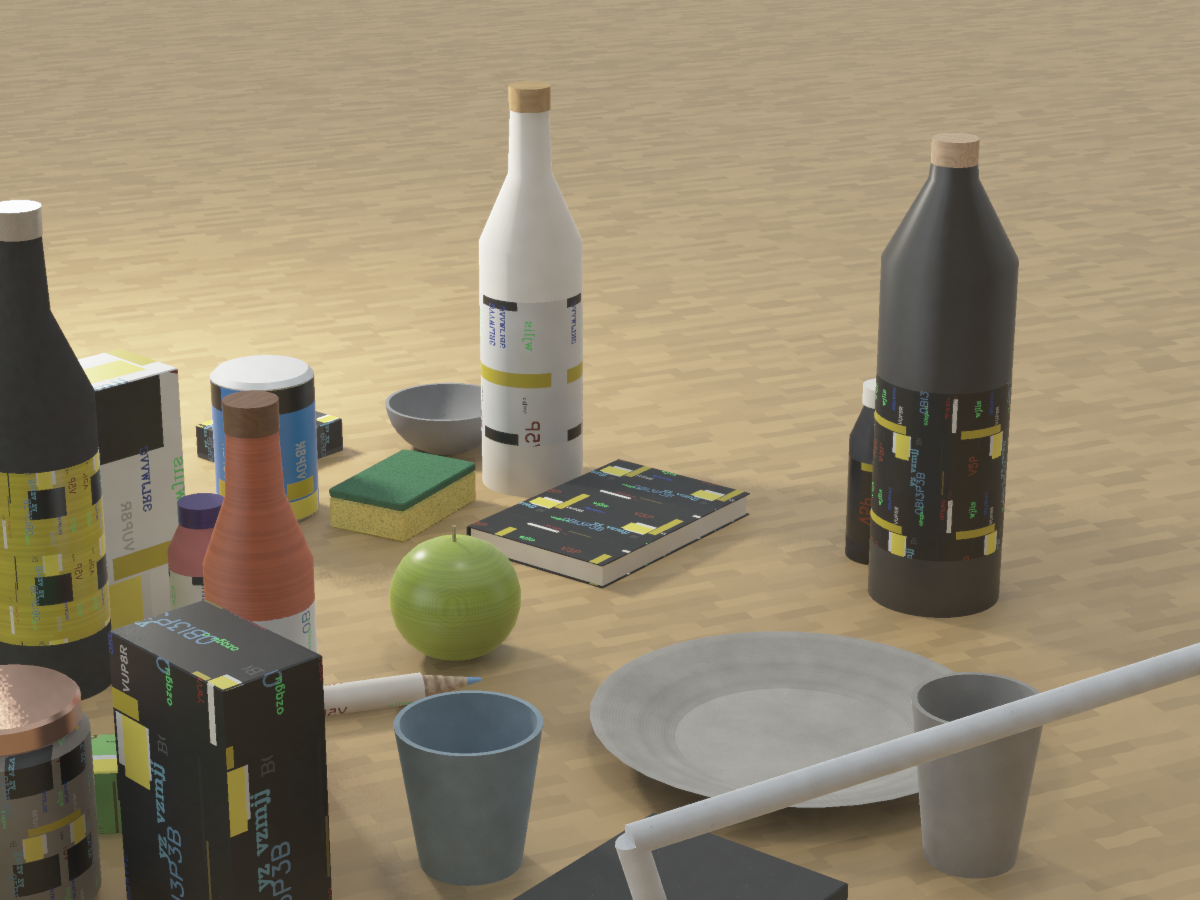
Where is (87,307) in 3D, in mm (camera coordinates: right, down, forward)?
(-479, -133, 2307)

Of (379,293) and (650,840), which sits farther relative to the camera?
(379,293)

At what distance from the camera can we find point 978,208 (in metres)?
1.555

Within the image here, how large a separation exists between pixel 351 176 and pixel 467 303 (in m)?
0.542

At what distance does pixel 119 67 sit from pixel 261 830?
239.8 centimetres

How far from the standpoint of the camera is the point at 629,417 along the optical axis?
200.8 cm

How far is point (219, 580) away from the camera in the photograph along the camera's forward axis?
1.327m

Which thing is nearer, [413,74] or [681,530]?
[681,530]

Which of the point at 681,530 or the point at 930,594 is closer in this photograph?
the point at 930,594

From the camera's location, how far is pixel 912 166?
112.61 inches

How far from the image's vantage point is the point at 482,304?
1809 mm

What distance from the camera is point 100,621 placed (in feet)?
4.925

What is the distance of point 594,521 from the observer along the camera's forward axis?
1740 mm

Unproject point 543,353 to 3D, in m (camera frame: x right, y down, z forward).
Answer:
(-0.041, -0.070, 1.798)

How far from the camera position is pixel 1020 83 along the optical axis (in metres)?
3.328

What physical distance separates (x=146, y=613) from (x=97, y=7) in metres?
2.477

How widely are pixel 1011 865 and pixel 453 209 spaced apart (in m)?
1.488
